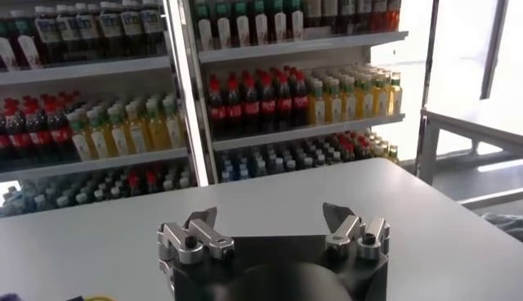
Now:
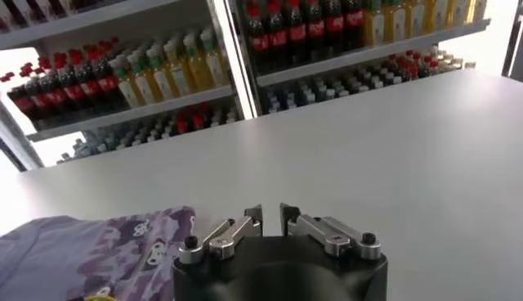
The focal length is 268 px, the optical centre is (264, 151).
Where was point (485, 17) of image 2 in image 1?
[401, 112]
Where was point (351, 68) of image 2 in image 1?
[299, 140]
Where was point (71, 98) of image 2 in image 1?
[15, 146]
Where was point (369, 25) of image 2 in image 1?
[313, 108]
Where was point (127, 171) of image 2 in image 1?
[69, 233]
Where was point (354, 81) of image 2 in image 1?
[300, 152]
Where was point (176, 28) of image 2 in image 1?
[140, 89]
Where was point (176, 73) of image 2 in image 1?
[134, 131]
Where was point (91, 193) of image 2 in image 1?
[24, 257]
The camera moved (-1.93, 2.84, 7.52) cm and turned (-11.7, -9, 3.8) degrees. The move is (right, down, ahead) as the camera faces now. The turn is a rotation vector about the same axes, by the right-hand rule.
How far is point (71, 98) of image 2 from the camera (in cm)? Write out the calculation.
Same point in image 1: (15, 146)
Lens distortion: small
Corrected for the turn = (15, 146) rotated by (11.7, 9, -3.8) degrees = (79, 108)
Shift in y = 108 − 98 = 10 px
Pixels from centre = 108 − 151 = -43 px
Depth = (focal length × move down − pixels from centre × move ahead) ÷ shift = (268 × 2.84 − (-43) × 7.52) ÷ 10 = (761.12 − (-323.36)) ÷ 10 = 1084.48 ÷ 10 = 108.4 cm
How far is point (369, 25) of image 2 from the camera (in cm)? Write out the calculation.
Same point in image 1: (313, 108)
Lens distortion: small
Corrected for the turn = (313, 108) rotated by (11.7, 9, -3.8) degrees = (357, 41)
Shift in y = 41 − 25 = 16 px
Pixels from centre = 41 − 151 = -110 px
Depth = (focal length × move down − pixels from centre × move ahead) ÷ shift = (268 × 2.84 − (-110) × 7.52) ÷ 16 = (761.12 − (-827.2)) ÷ 16 = 1588.32 ÷ 16 = 99.3 cm
